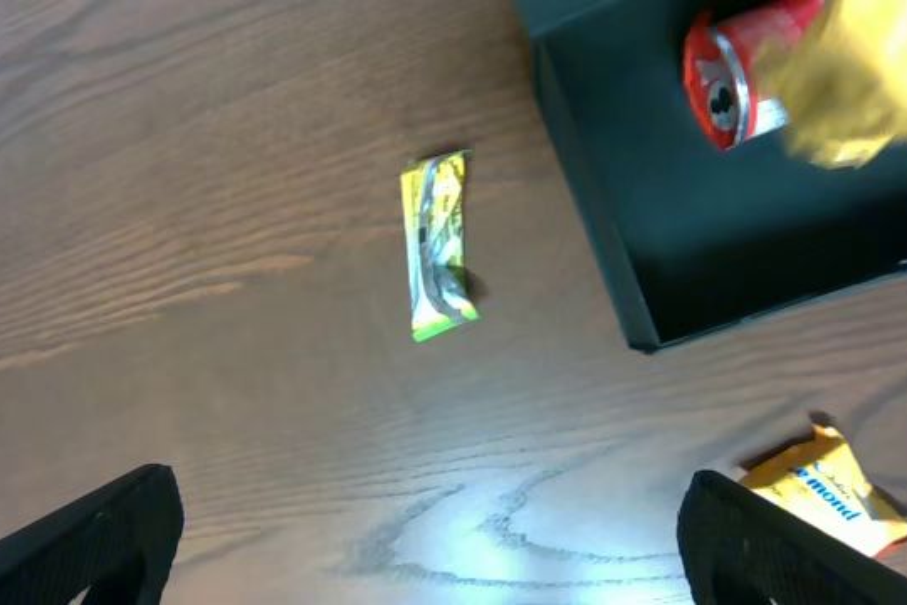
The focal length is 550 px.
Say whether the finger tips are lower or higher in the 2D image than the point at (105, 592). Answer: higher
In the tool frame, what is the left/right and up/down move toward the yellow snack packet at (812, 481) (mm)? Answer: right by 215 millimetres and down by 149 millimetres
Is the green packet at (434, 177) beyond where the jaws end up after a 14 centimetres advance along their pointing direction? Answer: yep
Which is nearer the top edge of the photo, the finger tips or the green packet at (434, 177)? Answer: the green packet at (434, 177)
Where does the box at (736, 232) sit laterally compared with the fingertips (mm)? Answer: right by 193 millimetres
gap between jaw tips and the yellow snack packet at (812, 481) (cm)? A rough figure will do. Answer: roughly 30 centimetres
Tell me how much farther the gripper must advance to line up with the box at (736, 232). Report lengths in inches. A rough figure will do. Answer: roughly 10 inches
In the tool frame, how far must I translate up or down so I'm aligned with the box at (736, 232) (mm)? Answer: down by 37 millimetres
